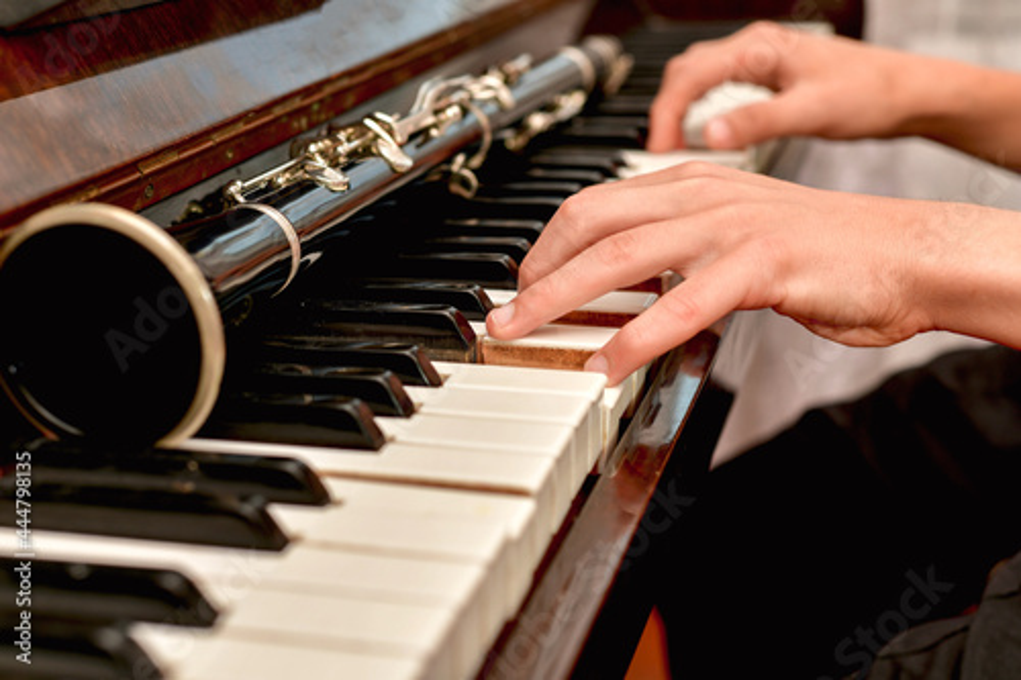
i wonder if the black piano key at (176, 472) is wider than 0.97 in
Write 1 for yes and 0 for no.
0

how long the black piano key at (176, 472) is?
3.5 in.

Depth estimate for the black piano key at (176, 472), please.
17.3 in.

